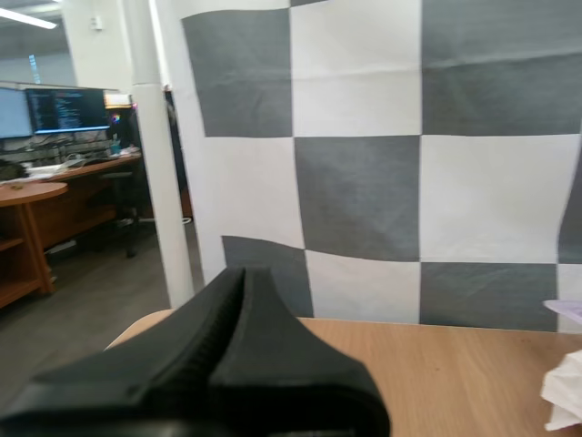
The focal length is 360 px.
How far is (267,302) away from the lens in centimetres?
10.3

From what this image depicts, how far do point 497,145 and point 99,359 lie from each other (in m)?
0.430

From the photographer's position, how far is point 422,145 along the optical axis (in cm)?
42.6

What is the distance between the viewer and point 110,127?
2.764m

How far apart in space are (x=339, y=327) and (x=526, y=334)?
222 mm

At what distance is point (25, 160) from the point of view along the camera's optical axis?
7.200 feet

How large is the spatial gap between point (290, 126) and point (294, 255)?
17.9 cm

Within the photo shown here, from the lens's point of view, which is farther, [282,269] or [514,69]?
[282,269]

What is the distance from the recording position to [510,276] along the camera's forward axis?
42.4 centimetres

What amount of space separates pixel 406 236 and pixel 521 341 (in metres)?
0.176

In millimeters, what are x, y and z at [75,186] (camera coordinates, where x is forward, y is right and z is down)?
(2488, -1572, -218)

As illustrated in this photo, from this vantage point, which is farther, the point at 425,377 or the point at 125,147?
the point at 125,147

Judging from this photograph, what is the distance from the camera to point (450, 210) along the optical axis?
1.413 feet

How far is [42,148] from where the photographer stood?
7.530 ft

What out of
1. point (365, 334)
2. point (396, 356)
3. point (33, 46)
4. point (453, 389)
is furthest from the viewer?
point (33, 46)

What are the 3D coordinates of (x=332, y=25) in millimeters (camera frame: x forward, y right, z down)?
(412, 41, -224)

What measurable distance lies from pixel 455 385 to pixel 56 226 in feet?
8.787

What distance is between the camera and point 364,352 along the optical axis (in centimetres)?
40.7

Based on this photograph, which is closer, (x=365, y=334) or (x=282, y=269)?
(x=365, y=334)

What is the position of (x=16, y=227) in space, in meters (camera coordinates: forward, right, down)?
(1.914, -1.535, 0.056)

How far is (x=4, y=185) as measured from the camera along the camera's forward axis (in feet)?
6.391

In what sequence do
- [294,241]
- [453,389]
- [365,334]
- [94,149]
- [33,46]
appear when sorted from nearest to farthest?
[453,389] → [365,334] → [294,241] → [94,149] → [33,46]

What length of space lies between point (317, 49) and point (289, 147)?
0.122 m
